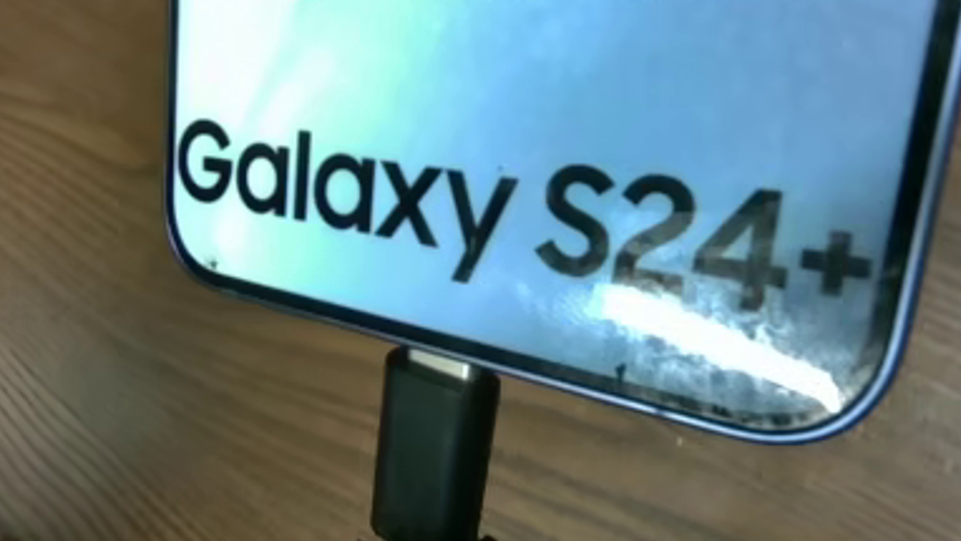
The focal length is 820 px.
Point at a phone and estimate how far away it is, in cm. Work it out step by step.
Location: (572, 66)
Edges: (169, 142), (947, 142)
Size in the image = 947 - 169 = 778 px
Actual size ≈ 6.9 cm
Distance = focal length * actual size / size in the image = 820 * 6.9 / 778 = 7.3 cm
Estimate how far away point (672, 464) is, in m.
0.244
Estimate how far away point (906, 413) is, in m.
0.218
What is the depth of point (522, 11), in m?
0.067
